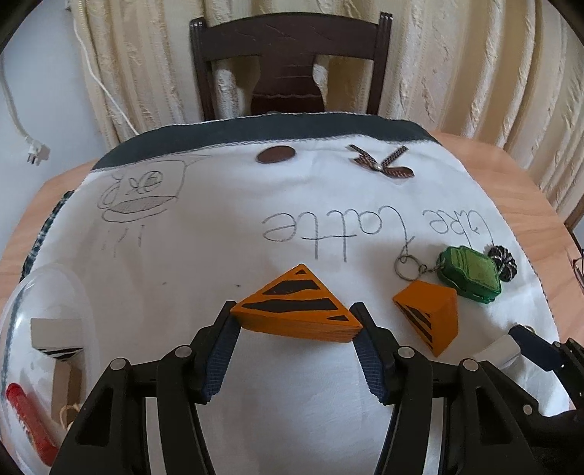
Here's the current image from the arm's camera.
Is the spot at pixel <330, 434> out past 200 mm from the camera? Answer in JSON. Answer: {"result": false}
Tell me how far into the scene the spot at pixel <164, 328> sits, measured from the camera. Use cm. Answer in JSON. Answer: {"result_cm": 14.3}
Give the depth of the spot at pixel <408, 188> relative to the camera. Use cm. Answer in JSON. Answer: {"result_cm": 23.7}
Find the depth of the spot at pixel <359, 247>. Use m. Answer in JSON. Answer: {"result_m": 0.188}
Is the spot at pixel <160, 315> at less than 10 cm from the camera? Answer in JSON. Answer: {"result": false}
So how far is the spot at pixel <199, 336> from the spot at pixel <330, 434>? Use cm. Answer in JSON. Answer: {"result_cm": 9.8}
